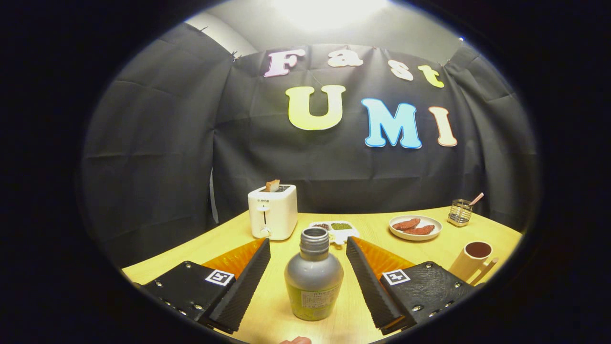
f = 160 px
depth diff the plate at (415, 227) - the table at (429, 251) (centimeters) = 14.6
the surface at (200, 108) depth (from camera) (centimeters) = 65.9
farther target (the toaster at (272, 211), the divided dish at (337, 229)) = divided dish
range to the surface at (416, 166) (centimeters) = 68.5
the surface at (286, 120) range from camera (centimeters) = 73.8
